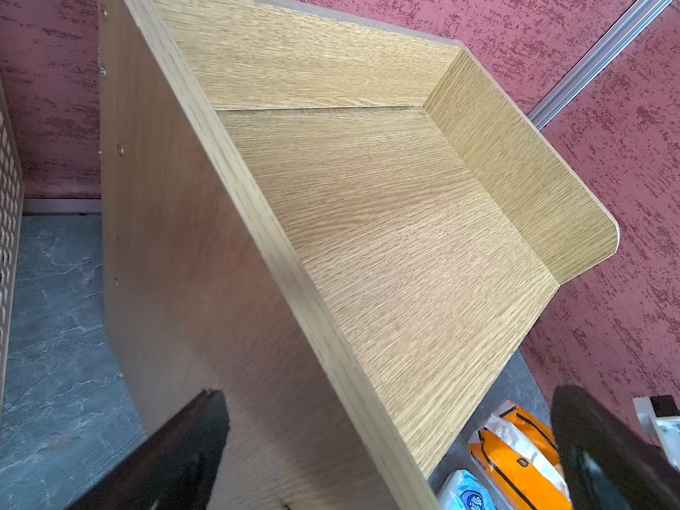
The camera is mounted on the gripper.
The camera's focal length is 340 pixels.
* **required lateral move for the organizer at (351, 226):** Left.
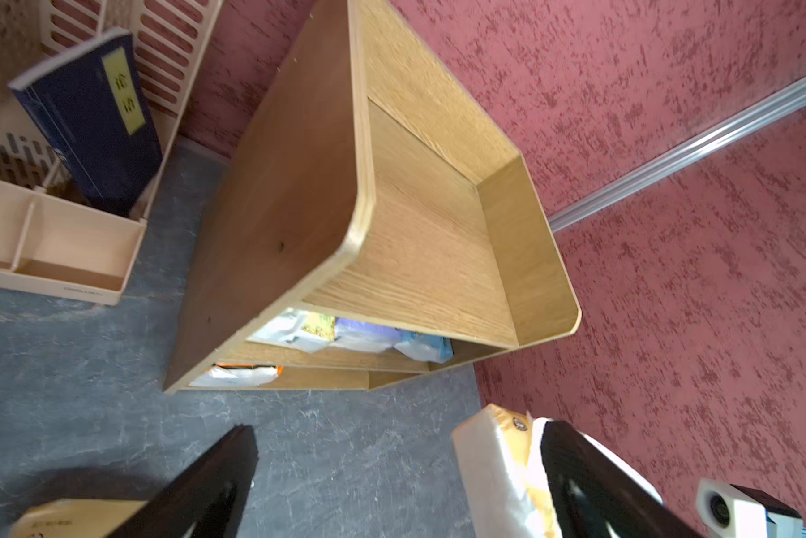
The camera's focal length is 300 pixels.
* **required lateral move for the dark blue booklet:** Left.
